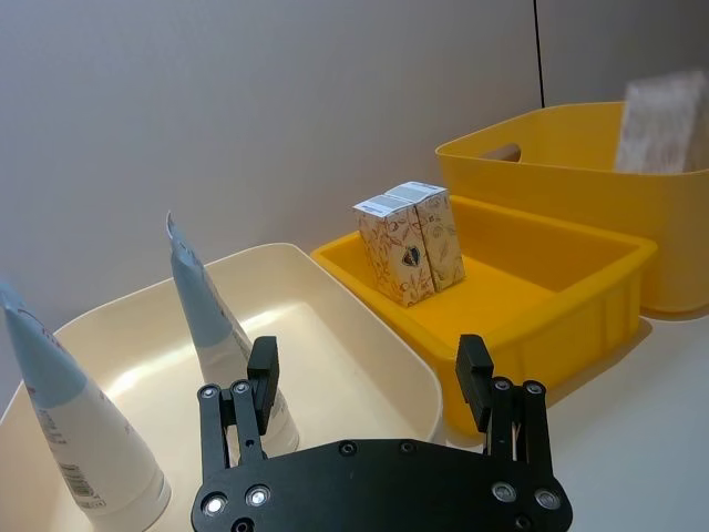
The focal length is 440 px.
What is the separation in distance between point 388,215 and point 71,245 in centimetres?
30.0

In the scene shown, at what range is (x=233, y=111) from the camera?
43.1cm

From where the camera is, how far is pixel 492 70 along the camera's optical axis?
0.529 m

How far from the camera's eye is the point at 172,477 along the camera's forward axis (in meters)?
0.313

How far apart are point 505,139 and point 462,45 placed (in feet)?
0.408

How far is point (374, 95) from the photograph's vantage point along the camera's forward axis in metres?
0.482

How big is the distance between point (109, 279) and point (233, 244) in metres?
0.126

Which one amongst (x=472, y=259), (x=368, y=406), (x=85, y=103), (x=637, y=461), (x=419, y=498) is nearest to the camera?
(x=419, y=498)

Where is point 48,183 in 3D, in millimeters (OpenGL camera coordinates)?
(-275, 76, -389)

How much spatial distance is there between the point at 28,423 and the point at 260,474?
11.50 inches

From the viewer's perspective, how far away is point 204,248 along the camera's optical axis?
1.509 feet

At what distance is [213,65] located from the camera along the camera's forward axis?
0.412m

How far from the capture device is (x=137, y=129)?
403 millimetres

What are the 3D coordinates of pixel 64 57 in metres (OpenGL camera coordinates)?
(-0.245, 0.179, -0.366)

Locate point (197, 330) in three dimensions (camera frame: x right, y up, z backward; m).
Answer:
(-0.085, -0.034, -0.237)

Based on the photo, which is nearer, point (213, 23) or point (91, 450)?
point (91, 450)

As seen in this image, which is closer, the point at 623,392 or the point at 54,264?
the point at 623,392

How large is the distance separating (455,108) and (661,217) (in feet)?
0.977

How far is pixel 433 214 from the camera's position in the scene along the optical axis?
0.404m

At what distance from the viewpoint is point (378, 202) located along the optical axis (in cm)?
42.4

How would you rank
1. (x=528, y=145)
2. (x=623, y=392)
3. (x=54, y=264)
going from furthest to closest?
(x=528, y=145), (x=54, y=264), (x=623, y=392)

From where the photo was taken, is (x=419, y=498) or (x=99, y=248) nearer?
(x=419, y=498)

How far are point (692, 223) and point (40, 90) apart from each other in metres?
0.509
